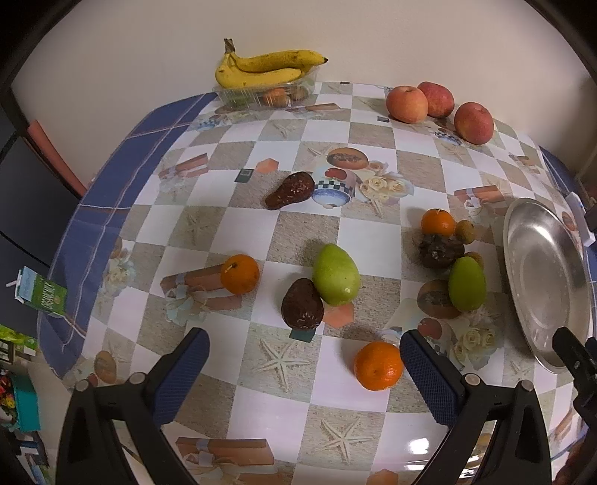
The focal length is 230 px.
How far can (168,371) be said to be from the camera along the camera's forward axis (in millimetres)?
68

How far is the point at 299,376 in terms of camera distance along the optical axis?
0.18 m

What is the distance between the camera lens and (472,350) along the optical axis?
16.4cm

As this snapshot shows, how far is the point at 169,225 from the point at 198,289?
10.6cm

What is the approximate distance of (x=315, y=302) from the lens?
0.576ft

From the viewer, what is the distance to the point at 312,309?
172mm

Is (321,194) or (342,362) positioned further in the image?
(321,194)

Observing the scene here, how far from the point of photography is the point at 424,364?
80 millimetres

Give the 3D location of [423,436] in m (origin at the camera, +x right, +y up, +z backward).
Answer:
(0.108, -0.155, -0.138)

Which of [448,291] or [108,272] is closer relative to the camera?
[448,291]

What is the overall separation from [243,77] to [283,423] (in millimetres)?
499

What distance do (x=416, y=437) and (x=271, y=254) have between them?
0.738 feet

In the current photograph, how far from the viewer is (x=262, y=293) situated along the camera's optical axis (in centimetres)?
20.9

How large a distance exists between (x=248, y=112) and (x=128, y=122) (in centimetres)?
53.6

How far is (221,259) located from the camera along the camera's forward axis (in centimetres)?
22.8

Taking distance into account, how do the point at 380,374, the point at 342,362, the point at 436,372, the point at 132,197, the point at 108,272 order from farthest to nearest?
the point at 132,197 > the point at 108,272 > the point at 342,362 > the point at 380,374 > the point at 436,372

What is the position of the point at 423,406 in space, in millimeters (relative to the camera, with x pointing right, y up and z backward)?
(106, -126, -151)

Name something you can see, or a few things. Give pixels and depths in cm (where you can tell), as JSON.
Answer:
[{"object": "dark avocado", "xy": [302, 309], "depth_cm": 17.1}, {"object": "orange", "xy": [379, 366], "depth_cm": 14.5}, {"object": "dark fruit", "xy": [440, 251], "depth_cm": 17.5}, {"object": "green carton", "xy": [40, 295]}, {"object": "green mango", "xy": [336, 274], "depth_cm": 17.4}]
